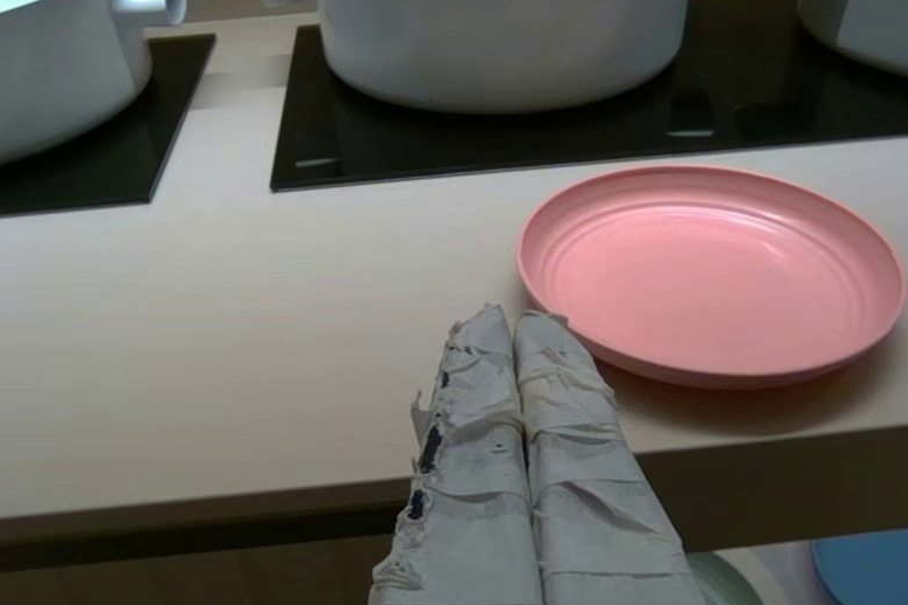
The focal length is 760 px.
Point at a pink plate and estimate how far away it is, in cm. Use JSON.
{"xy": [720, 279], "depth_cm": 41.6}
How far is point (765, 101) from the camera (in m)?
0.60
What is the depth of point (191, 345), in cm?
40.8
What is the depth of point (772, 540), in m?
0.39
